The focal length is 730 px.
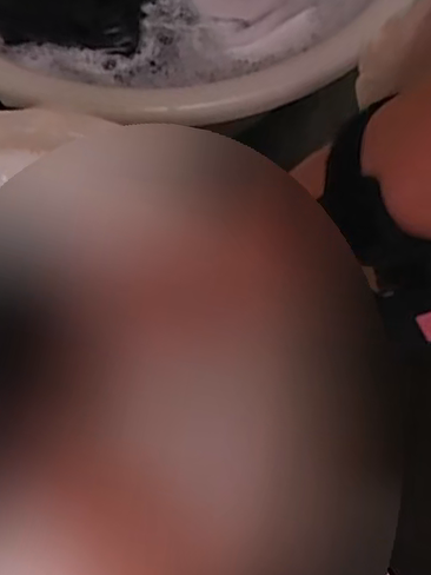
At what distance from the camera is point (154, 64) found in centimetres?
53.9

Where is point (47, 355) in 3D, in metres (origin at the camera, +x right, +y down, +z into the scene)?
(-0.092, 0.036, 0.402)

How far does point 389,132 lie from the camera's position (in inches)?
11.58

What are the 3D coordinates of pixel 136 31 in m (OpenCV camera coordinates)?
(-0.061, -0.199, 0.546)

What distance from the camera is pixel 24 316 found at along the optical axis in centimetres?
39.9

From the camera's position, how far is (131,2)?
0.55 metres

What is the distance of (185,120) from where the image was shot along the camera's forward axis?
52.0 centimetres

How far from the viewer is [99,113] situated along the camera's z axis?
511mm

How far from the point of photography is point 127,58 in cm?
53.4

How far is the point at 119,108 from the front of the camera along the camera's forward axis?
0.51 metres

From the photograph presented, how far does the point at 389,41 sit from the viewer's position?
0.40m
